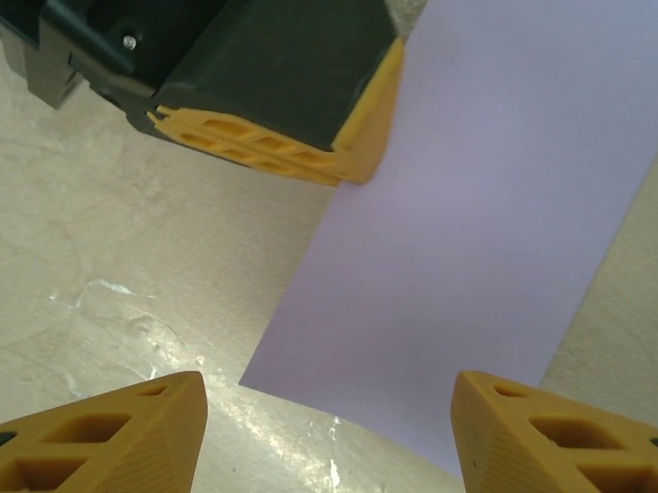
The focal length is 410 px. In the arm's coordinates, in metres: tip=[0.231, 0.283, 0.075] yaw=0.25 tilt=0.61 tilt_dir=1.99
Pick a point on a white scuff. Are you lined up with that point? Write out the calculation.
White scuff: at (334, 477)
Spot straight below the gripper: (349, 353)
Gap right in the picture ≈ -0.006 m
Gap up in the picture ≈ -0.046 m
Picture right, in the arm's axes = (cos(yaw), sin(yaw)) = (cos(0.25), sin(0.25)) = (0.969, 0.247)
Picture up, in the arm's axes = (-sin(yaw), cos(yaw)) = (-0.247, 0.969)
Move = gap right * picture right + gap up * picture up = -0.006 * (0.969, 0.247) + (-0.046) * (-0.247, 0.969) = (0.006, -0.046) m
Goal = tip + move = (0.231, 0.283) + (0.006, -0.046) = (0.237, 0.237) m
Distance to move = sqrt(0.006^2 + (-0.046)^2) = 0.046 m
Lined up (within 0.02 m)? 0.046 >= 0.02, so no
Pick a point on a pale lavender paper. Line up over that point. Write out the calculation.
Pale lavender paper: at (448, 266)
Spot straight below the gripper: (349, 353)
Gap right in the picture ≈ 0.038 m
Gap up in the picture ≈ 0.033 m
Picture right, in the arm's axes = (cos(yaw), sin(yaw)) = (cos(0.25), sin(0.25)) = (0.969, 0.247)
Picture up, in the arm's axes = (-sin(yaw), cos(yaw)) = (-0.247, 0.969)
Move = gap right * picture right + gap up * picture up = 0.038 * (0.969, 0.247) + 0.033 * (-0.247, 0.969) = (0.029, 0.041) m
Goal = tip + move = (0.231, 0.283) + (0.029, 0.041) = (0.260, 0.324) m
Distance to move = sqrt(0.029^2 + 0.041^2) = 0.050 m
Lined up already (within 0.02 m)? 0.050 >= 0.02, so no
